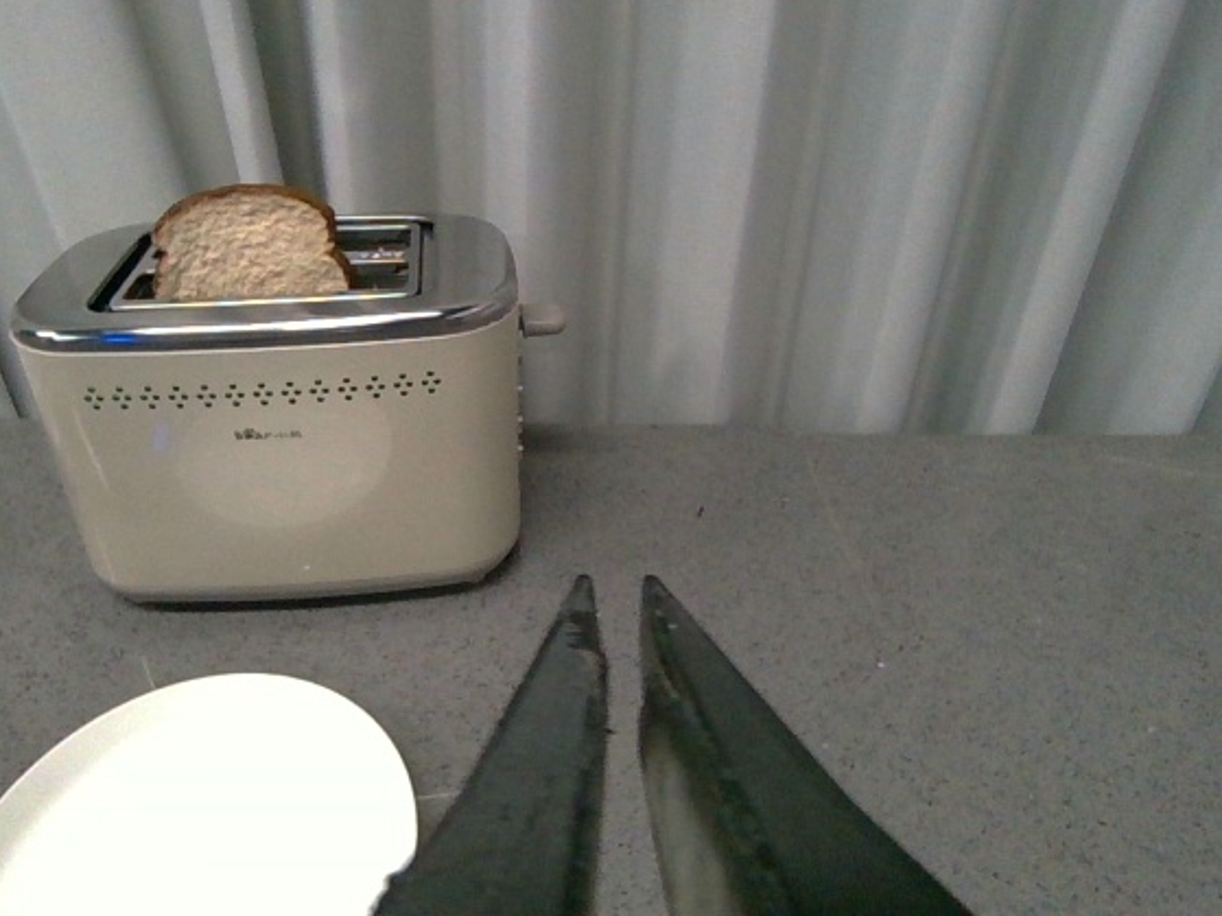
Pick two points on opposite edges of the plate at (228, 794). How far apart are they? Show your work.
Actual size ~ 17.6 cm
Edges: (5, 794), (412, 794)
Size in the image = 412 - 5 = 407 px
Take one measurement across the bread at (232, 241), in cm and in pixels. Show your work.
Actual size ~ 8.8 cm
Edges: (156, 245), (333, 238)
Size in the image = sqrt((333 - 156)**2 + (245 - 238)**2) = 177 px
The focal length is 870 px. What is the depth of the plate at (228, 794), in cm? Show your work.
Depth = focal length * actual size / size in the image = 870 * 17.6 / 407 = 37.6 cm
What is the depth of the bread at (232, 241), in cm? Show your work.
Depth = focal length * actual size / size in the image = 870 * 8.8 / 177 = 43.3 cm
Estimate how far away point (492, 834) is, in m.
0.06
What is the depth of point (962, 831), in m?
0.38
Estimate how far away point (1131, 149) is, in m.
0.56
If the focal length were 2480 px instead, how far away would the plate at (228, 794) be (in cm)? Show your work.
Depth = focal length * actual size / size in the image = 2480 * 17.6 / 407 = 107.2 cm
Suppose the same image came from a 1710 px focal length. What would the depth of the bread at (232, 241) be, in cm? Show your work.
Depth = focal length * actual size / size in the image = 1710 * 8.8 / 177 = 85.0 cm
